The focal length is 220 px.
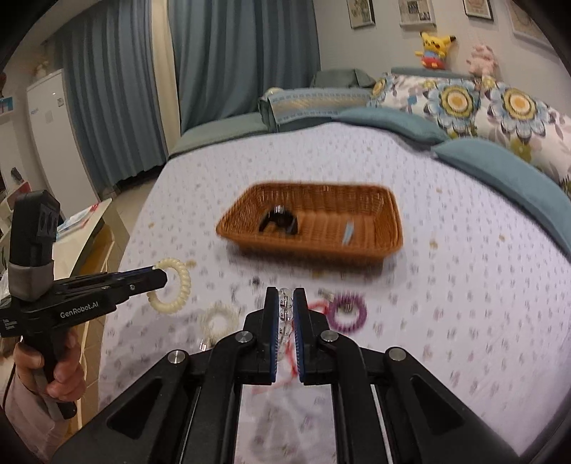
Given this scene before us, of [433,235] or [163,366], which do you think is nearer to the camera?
[163,366]

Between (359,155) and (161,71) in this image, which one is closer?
(359,155)

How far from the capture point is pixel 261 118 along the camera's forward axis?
1605mm

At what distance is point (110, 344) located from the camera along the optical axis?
0.731ft

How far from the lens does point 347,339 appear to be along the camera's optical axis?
7.6 centimetres

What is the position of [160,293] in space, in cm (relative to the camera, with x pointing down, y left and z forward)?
(9.0, 20.0, 30.4)

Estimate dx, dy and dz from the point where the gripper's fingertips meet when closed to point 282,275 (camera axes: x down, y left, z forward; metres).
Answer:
(0.021, 0.004, 0.198)

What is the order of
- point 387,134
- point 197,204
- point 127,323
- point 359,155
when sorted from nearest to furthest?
point 127,323, point 197,204, point 359,155, point 387,134

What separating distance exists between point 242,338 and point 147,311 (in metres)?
0.29

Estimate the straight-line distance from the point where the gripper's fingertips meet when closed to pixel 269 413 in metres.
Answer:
0.15

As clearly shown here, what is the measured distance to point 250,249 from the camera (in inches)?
14.19

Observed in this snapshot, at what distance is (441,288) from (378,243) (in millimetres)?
129

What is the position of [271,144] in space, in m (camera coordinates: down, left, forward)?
(-0.406, 0.056, 0.891)

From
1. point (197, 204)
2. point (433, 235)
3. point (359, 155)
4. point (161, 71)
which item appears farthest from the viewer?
point (161, 71)

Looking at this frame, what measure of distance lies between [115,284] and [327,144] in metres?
0.86

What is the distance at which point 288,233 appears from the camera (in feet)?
1.15

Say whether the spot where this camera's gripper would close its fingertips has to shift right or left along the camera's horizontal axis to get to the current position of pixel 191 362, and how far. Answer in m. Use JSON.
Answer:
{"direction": "left", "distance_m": 0.036}

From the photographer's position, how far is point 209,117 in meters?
1.97

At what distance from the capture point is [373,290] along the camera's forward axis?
283 mm

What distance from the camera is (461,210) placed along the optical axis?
399 millimetres

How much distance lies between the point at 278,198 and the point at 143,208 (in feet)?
1.41

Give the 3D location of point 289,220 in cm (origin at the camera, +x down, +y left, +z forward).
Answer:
(-2.8, -0.9, 37.4)

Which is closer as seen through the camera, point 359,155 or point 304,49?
point 359,155

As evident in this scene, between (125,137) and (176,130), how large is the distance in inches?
22.81

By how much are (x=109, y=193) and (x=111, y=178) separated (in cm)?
24.1

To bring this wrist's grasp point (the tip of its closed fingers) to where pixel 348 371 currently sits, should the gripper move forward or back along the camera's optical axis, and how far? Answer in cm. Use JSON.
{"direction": "back", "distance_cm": 7.0}

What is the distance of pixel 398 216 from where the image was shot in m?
0.30
